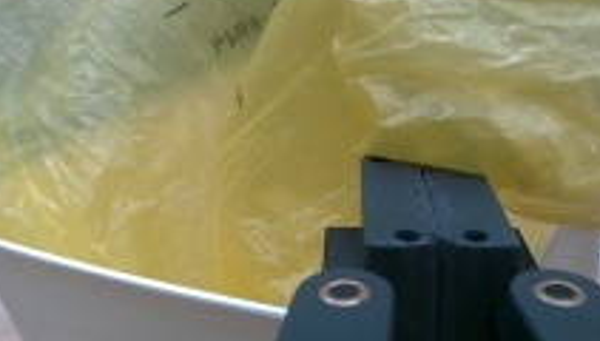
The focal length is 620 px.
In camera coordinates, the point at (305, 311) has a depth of 69 millimetres.
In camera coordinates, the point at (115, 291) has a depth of 134 millimetres.
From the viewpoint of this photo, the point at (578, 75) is 90 millimetres away.
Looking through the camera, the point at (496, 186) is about 97 millimetres away.
